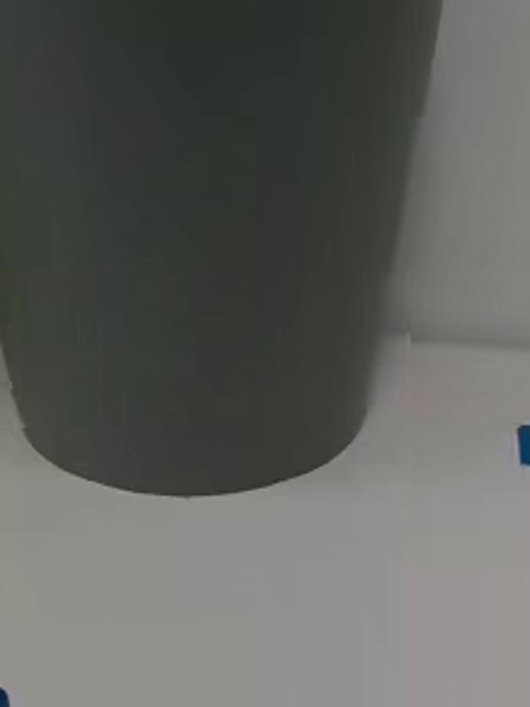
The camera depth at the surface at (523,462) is 16.1 in.
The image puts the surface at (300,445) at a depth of 15.3 in.
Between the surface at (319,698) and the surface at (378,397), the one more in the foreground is the surface at (319,698).
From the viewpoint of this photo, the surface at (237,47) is 11.6 in away.
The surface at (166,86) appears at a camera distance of 11.8 in.
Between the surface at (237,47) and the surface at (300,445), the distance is 6.3 in.
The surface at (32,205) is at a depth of 13.1 in.
